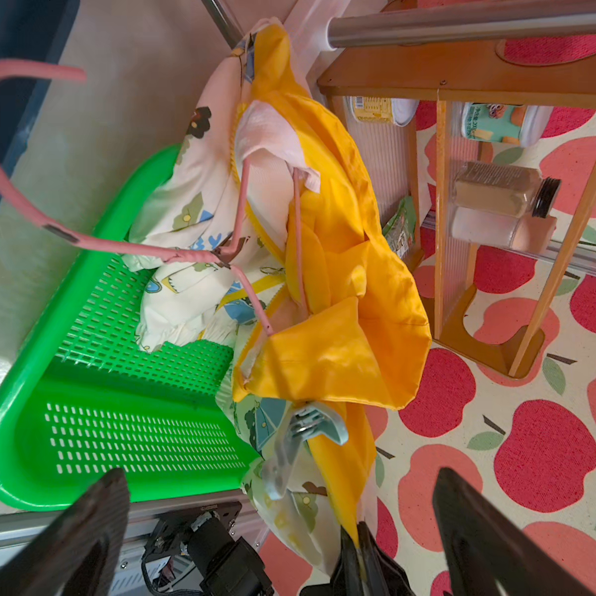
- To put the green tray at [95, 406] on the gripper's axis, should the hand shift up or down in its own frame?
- down
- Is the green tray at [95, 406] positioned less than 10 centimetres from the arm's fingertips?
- no
